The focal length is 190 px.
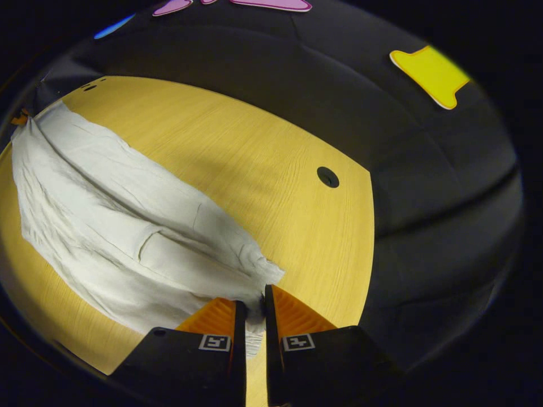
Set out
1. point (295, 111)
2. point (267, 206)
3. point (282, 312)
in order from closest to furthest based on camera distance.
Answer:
1. point (282, 312)
2. point (267, 206)
3. point (295, 111)

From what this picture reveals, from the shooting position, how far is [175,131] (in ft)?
0.81

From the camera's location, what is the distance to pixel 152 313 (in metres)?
0.11

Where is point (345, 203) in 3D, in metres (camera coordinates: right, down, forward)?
(0.135, 0.000, 0.310)

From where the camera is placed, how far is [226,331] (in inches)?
2.75

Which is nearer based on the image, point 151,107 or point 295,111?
point 151,107

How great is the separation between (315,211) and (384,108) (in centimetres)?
30.7

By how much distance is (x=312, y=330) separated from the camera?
0.07 metres

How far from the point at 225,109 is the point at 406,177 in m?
0.52

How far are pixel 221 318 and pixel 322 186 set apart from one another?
275 millimetres

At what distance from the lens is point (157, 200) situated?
0.17 metres

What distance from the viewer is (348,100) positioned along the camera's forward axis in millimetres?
311

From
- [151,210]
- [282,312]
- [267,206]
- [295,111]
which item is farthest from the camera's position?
[295,111]

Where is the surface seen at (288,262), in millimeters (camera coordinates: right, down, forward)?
(22, 78, 204)

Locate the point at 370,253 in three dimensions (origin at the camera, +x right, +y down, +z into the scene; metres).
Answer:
(0.175, 0.096, 0.272)

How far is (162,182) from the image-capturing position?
0.581ft

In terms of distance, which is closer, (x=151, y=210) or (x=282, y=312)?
(x=282, y=312)

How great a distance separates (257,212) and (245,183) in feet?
0.17

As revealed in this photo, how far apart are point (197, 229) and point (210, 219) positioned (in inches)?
0.70

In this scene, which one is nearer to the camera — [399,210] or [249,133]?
[249,133]

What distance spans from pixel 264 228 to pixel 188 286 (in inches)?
4.67

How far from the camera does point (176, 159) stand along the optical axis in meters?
0.22

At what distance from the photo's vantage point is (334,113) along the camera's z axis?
35.3 centimetres
